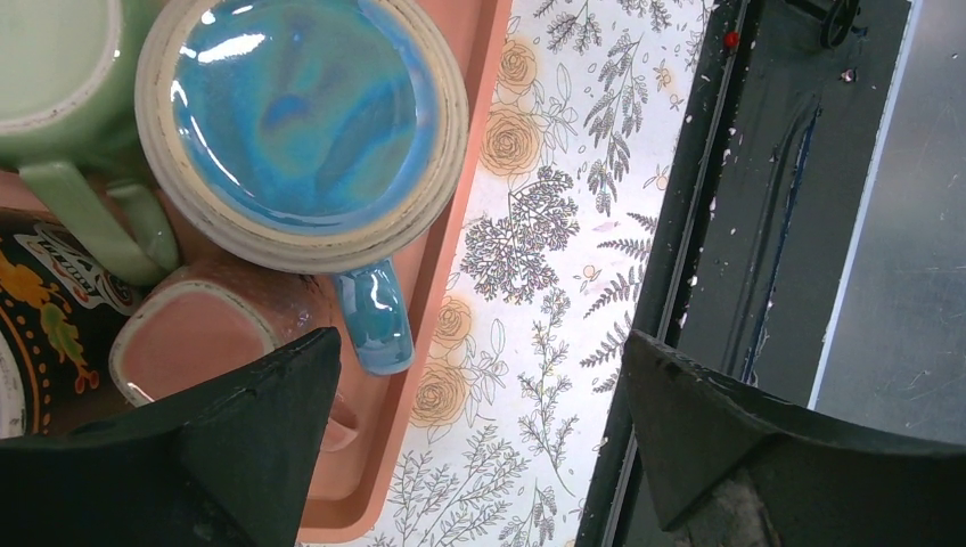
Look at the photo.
> I need to know whether the small pink cup is less than 6.4 inches from the hand's fingertips. (Y/N)
Y
> How far does the mug at pixel (303, 111) sit to either side of the jaws (inches)? A rough figure will do. Say it as you would aloud.
left by two inches
